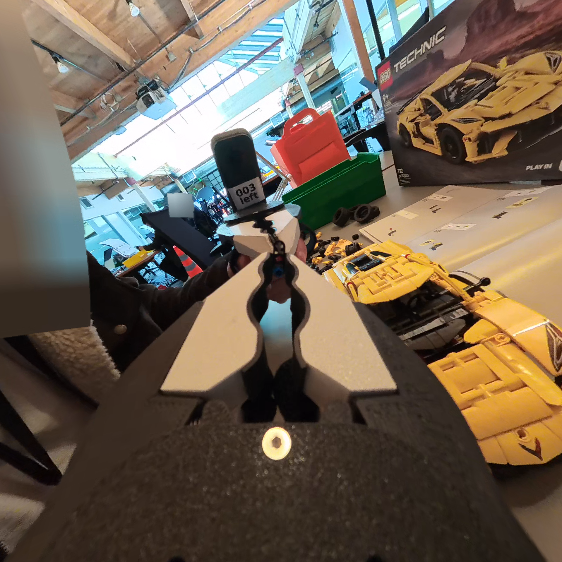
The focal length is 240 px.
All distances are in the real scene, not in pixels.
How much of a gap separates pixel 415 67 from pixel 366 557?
61.7cm

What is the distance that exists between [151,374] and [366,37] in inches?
271.43

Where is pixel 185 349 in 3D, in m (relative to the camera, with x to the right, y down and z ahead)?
(-0.031, 0.022, 0.076)

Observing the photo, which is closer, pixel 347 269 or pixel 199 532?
pixel 199 532

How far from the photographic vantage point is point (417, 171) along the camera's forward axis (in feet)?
1.74

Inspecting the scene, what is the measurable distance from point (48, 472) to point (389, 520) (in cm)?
34.1

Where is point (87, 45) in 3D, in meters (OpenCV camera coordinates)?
(-2.744, -3.348, 3.352)

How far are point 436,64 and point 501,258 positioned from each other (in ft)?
1.23

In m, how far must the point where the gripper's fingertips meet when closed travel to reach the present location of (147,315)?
0.35

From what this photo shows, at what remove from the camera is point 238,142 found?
0.809ft

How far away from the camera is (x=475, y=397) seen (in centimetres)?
14.2

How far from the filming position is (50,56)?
121.28 inches

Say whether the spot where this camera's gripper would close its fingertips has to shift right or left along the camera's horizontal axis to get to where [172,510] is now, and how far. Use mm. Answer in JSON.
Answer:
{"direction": "left", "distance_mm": 18}

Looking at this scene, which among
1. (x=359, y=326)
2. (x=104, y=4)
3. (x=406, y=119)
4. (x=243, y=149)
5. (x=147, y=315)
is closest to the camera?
(x=359, y=326)

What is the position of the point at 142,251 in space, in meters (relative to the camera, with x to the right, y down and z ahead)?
(-2.039, -0.439, 3.484)

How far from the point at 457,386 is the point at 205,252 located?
4.432ft

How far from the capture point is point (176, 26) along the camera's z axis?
12.728 ft

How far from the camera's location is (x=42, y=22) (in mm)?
2754

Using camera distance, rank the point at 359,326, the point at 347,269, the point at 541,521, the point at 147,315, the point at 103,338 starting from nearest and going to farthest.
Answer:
the point at 359,326, the point at 541,521, the point at 347,269, the point at 103,338, the point at 147,315

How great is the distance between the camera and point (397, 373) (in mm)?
68

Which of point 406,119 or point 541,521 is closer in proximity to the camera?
point 541,521

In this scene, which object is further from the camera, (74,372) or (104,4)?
(104,4)

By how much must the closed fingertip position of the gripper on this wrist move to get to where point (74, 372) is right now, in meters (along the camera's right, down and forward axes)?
(-0.228, 0.116, 0.110)

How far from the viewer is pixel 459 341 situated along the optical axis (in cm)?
18.3

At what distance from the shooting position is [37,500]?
224 mm

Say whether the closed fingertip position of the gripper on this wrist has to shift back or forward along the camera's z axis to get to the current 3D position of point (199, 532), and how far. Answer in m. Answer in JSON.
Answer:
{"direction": "back", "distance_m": 0.113}

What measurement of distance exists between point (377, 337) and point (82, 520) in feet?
0.26
